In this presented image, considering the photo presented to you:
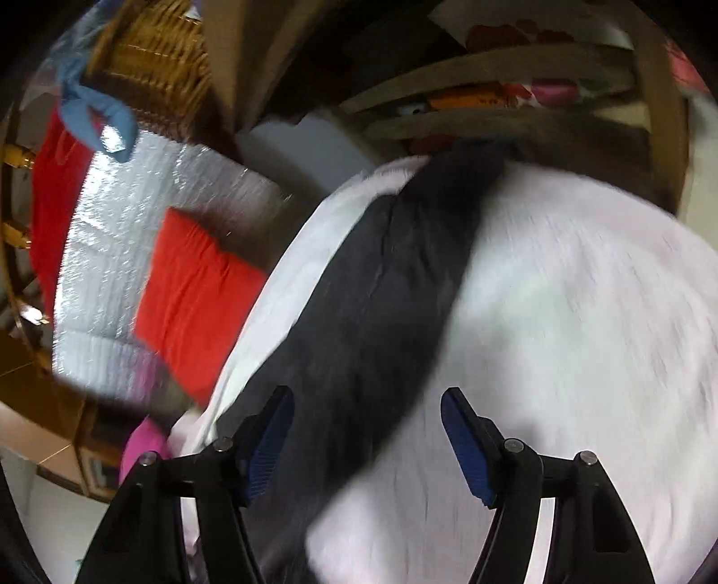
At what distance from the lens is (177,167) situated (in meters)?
0.50

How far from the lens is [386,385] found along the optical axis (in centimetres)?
17.9

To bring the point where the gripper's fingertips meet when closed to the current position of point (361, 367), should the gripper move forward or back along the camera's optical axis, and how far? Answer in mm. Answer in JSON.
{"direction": "forward", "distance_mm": 57}

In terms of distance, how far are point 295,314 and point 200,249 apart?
1.376ft

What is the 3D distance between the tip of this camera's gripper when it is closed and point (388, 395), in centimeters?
5.2

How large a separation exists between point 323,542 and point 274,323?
0.28 m

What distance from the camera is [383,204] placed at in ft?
0.75

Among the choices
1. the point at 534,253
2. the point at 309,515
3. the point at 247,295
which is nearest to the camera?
the point at 534,253

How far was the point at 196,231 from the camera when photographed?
0.58 m

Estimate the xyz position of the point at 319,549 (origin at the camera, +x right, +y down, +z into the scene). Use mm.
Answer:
(-36, 193, 167)

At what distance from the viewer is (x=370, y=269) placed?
0.21 meters

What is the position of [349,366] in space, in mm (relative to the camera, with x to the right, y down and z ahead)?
(-10, 34, 189)

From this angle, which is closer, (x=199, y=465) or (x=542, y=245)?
(x=199, y=465)

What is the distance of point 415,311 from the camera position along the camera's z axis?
18.3 cm

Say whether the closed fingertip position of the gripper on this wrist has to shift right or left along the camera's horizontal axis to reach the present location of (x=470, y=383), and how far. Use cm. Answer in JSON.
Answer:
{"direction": "right", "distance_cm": 6.0}

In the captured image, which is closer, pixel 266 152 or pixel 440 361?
pixel 440 361

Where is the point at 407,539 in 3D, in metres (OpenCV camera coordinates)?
(0.027, 0.138, 0.129)

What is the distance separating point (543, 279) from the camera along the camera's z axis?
0.440 ft

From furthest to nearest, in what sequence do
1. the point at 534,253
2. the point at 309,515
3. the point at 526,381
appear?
the point at 309,515, the point at 534,253, the point at 526,381

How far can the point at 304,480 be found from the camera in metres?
0.17

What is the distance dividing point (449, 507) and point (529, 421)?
65 mm

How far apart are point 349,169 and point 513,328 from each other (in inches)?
30.23

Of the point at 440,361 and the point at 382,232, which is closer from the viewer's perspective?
the point at 440,361

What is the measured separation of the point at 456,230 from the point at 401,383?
0.12 metres

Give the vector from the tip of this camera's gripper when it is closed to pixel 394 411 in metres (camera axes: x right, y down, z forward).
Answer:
(0.019, 0.026, 0.044)

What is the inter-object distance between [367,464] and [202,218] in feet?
2.34

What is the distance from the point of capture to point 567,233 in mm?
133
